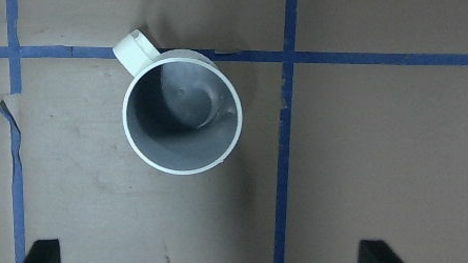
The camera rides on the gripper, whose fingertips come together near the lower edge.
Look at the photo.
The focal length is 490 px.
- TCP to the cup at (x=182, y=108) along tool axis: 275 mm.
